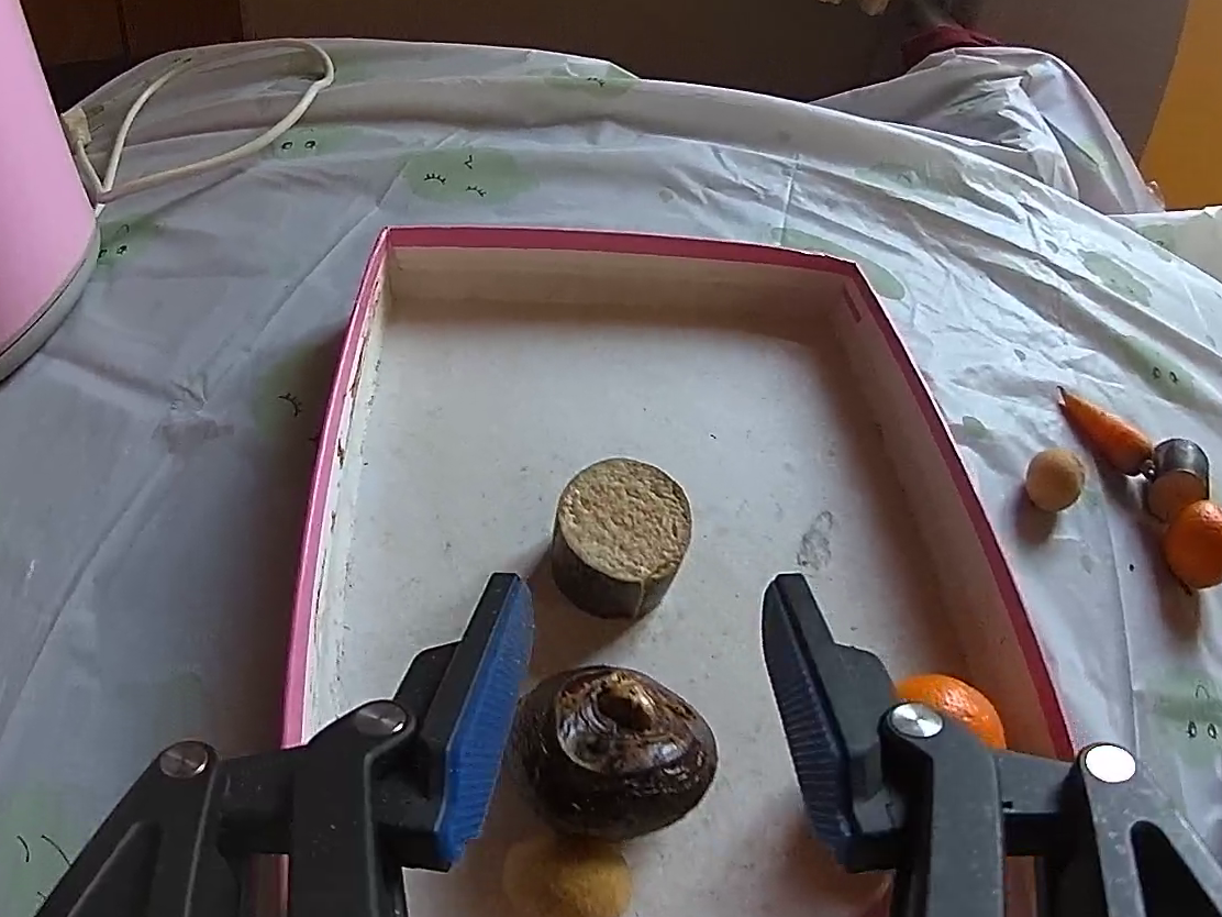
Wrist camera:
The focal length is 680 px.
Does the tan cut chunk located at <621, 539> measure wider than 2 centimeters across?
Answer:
yes
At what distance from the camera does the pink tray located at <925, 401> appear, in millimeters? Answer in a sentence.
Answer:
The depth of the pink tray located at <925, 401> is 219 millimeters.
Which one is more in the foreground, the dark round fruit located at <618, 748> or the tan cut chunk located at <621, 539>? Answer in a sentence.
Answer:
Out of the dark round fruit located at <618, 748> and the tan cut chunk located at <621, 539>, closest to the camera is the dark round fruit.
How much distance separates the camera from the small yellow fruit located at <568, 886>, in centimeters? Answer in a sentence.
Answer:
The small yellow fruit located at <568, 886> is at a depth of 11.2 centimeters.
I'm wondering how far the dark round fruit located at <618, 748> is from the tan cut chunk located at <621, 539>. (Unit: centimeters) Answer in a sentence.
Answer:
In the real scene, the tan cut chunk located at <621, 539> and the dark round fruit located at <618, 748> are separated by 5.5 centimeters, point to point.
